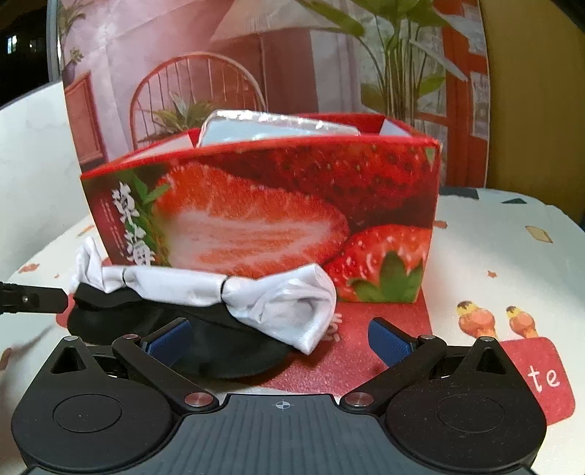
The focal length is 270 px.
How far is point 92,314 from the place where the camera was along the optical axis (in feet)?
0.71

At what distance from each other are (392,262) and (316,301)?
65 mm

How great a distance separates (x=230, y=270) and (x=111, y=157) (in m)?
0.79

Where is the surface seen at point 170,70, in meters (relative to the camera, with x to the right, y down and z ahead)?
(-0.283, -0.471, 0.537)

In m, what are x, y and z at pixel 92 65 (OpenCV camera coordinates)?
(-0.604, -0.607, 0.550)

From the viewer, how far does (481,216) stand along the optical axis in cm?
31.9

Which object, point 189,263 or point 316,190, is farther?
point 189,263

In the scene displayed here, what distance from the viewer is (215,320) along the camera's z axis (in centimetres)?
20.0

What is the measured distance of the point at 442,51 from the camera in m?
0.37

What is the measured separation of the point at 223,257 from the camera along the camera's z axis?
220 mm

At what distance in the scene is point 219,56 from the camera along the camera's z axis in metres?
0.50

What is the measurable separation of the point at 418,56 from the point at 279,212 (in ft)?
1.72

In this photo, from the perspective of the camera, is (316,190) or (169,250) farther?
(169,250)

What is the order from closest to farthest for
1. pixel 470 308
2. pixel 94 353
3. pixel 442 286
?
1. pixel 94 353
2. pixel 470 308
3. pixel 442 286

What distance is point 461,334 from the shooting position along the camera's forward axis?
169mm

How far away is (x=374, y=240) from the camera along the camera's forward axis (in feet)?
0.60

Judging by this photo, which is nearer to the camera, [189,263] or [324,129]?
[189,263]

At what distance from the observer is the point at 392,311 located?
0.20 metres

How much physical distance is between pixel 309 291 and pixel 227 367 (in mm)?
74

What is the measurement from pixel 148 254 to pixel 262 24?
1.809 feet

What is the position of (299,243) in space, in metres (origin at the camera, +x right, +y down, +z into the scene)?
(0.013, -0.008, 0.197)

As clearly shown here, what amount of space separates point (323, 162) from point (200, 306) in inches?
5.72

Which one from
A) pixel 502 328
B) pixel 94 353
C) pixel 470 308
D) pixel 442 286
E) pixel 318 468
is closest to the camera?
pixel 318 468
